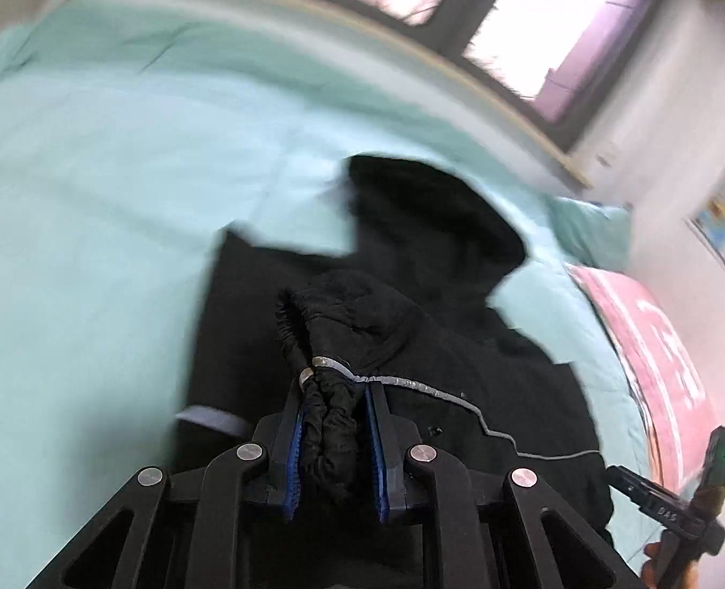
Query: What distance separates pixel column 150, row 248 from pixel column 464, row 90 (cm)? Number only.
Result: 78.5
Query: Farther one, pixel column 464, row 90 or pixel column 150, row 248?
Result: pixel column 464, row 90
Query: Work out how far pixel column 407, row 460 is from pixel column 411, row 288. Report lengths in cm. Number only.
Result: 25.3
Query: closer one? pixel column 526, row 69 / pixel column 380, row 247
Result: pixel column 380, row 247
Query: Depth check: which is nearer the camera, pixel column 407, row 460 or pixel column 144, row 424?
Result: pixel column 407, row 460
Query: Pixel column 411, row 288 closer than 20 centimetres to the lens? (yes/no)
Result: No.
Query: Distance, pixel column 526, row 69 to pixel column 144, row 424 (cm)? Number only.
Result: 114.1
